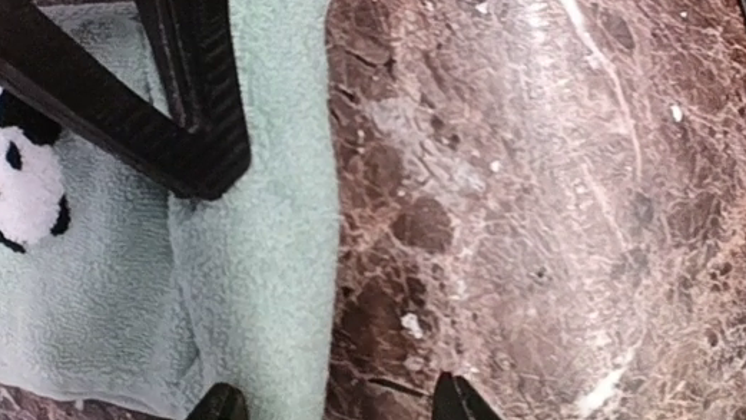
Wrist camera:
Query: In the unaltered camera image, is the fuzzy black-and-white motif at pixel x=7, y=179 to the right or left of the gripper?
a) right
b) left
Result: b)
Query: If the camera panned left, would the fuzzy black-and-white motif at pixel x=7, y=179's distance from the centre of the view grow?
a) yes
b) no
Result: b)
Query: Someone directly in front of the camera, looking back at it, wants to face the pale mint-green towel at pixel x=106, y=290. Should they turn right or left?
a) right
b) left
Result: a)
